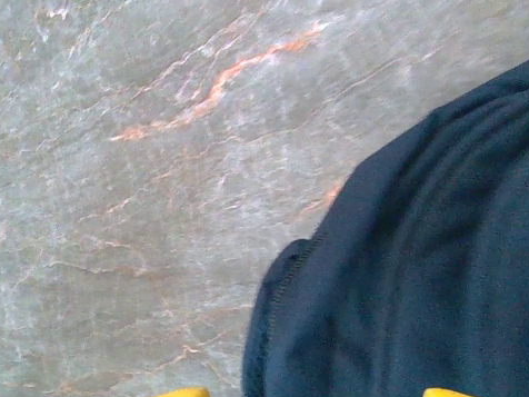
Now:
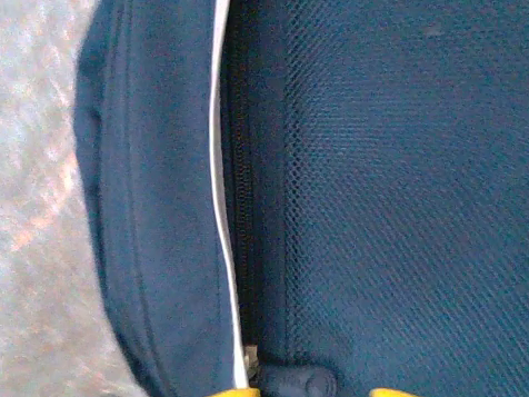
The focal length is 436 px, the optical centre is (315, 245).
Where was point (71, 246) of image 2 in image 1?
[196, 169]
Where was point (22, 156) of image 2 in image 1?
[162, 34]
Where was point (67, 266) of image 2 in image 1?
[182, 190]
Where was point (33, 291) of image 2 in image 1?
[125, 200]
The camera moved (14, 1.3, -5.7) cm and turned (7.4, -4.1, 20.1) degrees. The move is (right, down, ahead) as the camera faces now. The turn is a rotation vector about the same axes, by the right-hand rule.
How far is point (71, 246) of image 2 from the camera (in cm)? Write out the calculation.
Match in image 1: (196, 169)
Lens distortion: small
Without the rotation = (196, 169) rotated by (-7.4, 4.1, -20.1) degrees = (221, 265)
Disparity in x = 221 - 71 = 150 px
Pixels from centre = 221 - 315 = -94 px
Depth = (focal length · move right - pixels from centre · move ahead) / disparity = (436 · 14 - (-94) · (-5.7)) / 150 = (6104 - 535.8) / 150 = 5568.2 / 150 = 37.1 cm
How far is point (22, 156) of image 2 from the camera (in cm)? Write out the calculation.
Match in image 1: (162, 34)
Lens distortion: small
Without the rotation = (162, 34) rotated by (-7.4, 4.1, -20.1) degrees = (152, 158)
Disparity in x = 152 - 22 = 130 px
Pixels from centre = 152 - 315 = -163 px
Depth = (focal length · move right - pixels from centre · move ahead) / disparity = (436 · 14 - (-163) · (-5.7)) / 130 = (6104 - 929.1) / 130 = 5174.9 / 130 = 39.8 cm
